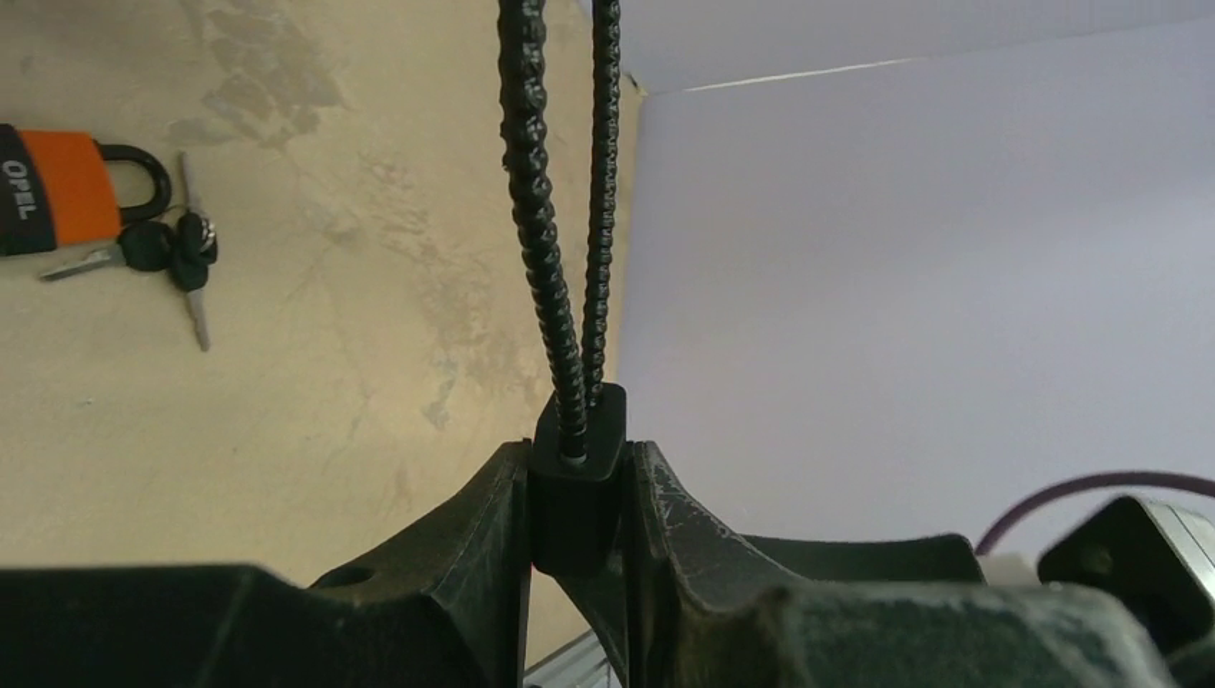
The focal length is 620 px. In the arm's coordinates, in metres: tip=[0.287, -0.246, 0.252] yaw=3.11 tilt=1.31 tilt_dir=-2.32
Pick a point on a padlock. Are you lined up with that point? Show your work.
Padlock: pixel (60, 211)
Where the gripper would land if it went straight down: (16, 406)
Error right in the picture ≈ 0.004 m
Error up in the picture ≈ 0.075 m
Picture right, in the arm's axes = (cos(yaw), sin(yaw)) = (cos(3.11), sin(3.11)) = (-1.000, 0.032)
Picture up, in the arm's axes = (-sin(yaw), cos(yaw)) = (-0.032, -1.000)
Move = error right * picture right + error up * picture up = 0.004 * (-1.000, 0.032) + 0.075 * (-0.032, -1.000) = (-0.006, -0.075) m
New position = tip + move = (0.287, -0.246) + (-0.006, -0.075) = (0.281, -0.321) m
Length of the move = sqrt((-0.006)^2 + (-0.075)^2) = 0.075 m
Lined up (within 0.02 m)? 0.075 >= 0.02, so no
